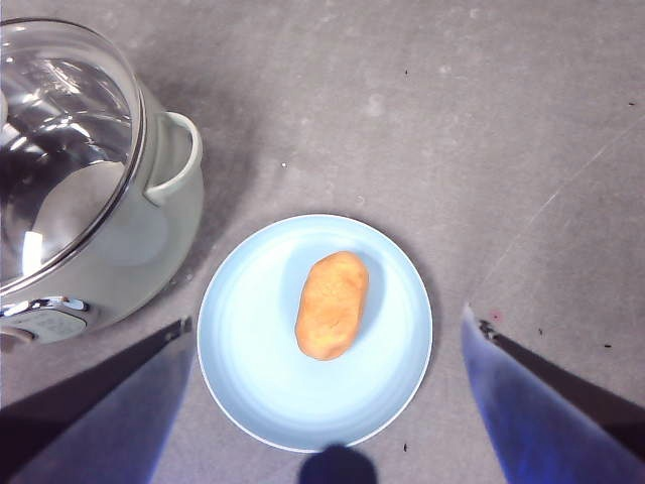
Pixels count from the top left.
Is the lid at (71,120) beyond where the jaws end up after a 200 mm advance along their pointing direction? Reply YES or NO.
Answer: YES
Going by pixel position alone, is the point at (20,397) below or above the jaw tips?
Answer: below
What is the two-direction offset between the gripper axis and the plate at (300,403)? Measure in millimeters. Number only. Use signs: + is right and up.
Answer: (-25, -194)
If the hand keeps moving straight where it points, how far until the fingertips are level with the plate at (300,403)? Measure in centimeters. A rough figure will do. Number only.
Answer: 19
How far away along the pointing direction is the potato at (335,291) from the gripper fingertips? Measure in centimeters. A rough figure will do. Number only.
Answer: 20
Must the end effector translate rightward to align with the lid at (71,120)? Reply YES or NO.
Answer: NO
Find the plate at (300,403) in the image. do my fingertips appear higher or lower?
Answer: higher
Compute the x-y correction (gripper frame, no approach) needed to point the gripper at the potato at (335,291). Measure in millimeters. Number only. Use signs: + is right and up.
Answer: (4, -95)
